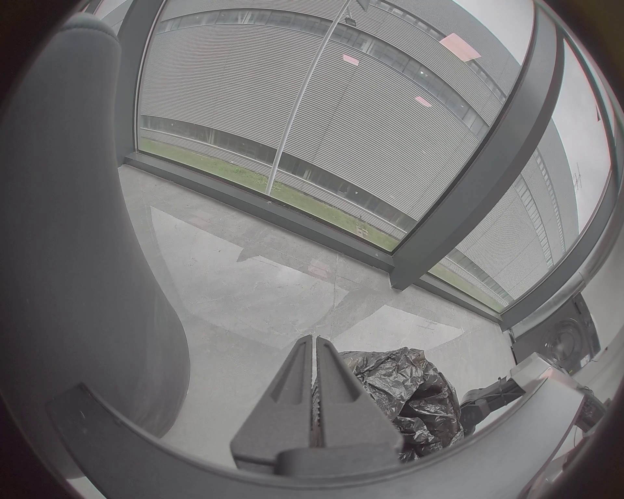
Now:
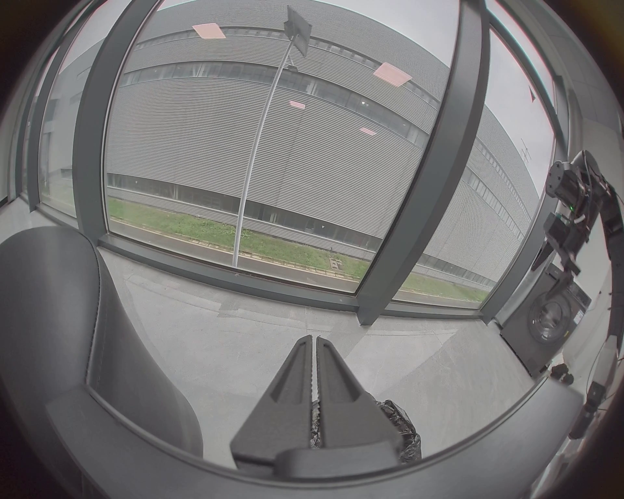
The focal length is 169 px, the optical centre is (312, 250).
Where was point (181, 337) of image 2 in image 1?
[195, 255]
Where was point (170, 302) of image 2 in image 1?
[191, 218]
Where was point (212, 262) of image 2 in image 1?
[244, 185]
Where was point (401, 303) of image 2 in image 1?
[435, 278]
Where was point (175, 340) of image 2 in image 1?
[186, 257]
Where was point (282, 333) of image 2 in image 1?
[309, 273]
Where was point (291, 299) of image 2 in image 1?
[323, 240]
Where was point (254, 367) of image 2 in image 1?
[271, 302]
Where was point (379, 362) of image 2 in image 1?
[404, 331]
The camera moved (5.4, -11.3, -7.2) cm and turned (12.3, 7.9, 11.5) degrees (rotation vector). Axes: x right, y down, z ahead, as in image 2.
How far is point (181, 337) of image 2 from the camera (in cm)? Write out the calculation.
Match in image 1: (195, 255)
Lens distortion: too large to triangulate
Depth by eye ~ 42.5 cm
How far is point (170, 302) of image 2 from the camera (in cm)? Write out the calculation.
Match in image 1: (191, 218)
Lens distortion: too large to triangulate
Depth by eye ~ 50.7 cm
